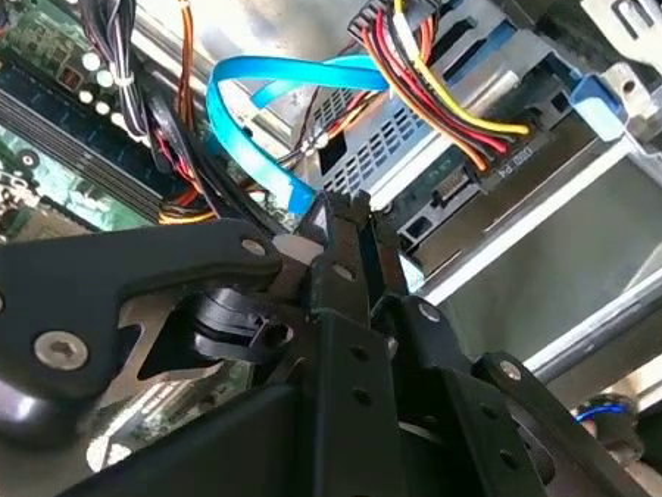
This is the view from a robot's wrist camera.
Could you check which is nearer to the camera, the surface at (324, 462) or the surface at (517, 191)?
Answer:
the surface at (324, 462)
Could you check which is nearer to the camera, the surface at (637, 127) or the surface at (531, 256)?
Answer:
the surface at (637, 127)
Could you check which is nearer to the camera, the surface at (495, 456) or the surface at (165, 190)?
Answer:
the surface at (495, 456)
